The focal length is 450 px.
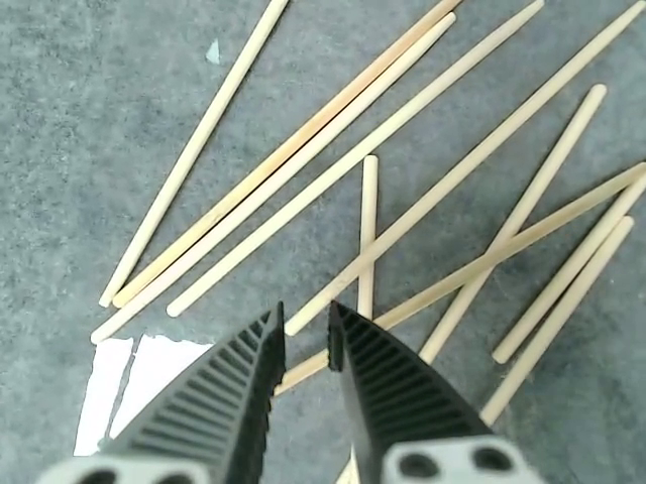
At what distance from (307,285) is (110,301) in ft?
0.253

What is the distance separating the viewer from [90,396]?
18.2 cm

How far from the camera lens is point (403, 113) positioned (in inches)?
6.98

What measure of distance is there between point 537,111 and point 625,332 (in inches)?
3.74

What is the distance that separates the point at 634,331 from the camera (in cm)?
18.3

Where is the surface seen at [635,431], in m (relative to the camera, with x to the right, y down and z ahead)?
(0.127, 0.076, 0.183)

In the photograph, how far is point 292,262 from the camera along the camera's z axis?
0.181 m

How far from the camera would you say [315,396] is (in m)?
0.182

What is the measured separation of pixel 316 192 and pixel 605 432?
0.151 metres

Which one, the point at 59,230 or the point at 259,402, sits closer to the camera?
the point at 259,402

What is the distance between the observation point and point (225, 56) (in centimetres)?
18.0

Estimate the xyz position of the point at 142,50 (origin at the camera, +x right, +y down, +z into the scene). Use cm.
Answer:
(-7.0, -7.6, 18.0)

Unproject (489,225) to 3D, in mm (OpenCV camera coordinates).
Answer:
(67, -7, 182)

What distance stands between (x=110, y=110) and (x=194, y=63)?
1.49 inches

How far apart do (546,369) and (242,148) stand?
0.491ft

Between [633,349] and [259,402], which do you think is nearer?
[259,402]

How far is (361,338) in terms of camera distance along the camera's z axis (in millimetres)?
114

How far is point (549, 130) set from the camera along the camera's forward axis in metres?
0.181

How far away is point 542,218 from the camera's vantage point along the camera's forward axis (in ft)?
0.596

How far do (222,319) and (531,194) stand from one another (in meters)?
0.132

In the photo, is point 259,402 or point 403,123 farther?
point 403,123
